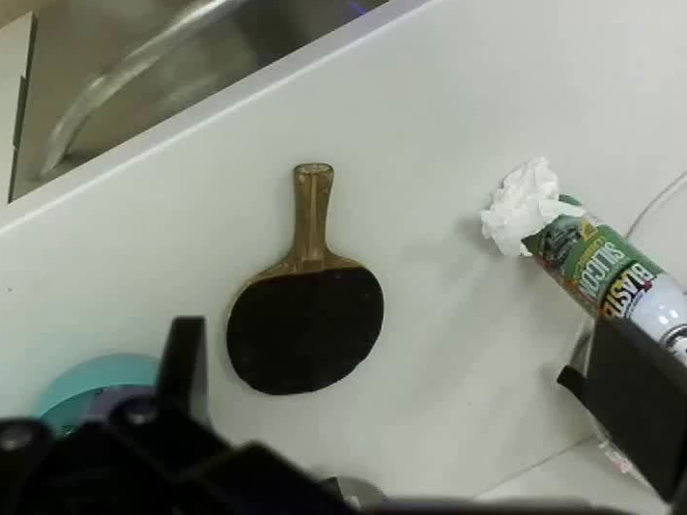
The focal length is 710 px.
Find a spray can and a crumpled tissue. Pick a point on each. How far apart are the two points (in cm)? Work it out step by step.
Spray can: at (606, 267), depth ≈ 53.8 cm
Crumpled tissue: at (522, 205), depth ≈ 57.6 cm
Offset in the image plane ≈ 7.1 cm
Depth offset = 57.6 − 53.8 = 3.8 cm
Total distance = √(offset in the image plane² + depth offset²) = √(7.1² + 3.8²) = 8.1 cm
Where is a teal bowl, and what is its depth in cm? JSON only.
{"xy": [97, 369], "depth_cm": 57.6}
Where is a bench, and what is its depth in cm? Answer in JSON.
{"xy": [122, 243], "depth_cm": 53.9}
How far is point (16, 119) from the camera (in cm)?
67.1
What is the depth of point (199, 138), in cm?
50.5
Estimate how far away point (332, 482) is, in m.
0.751
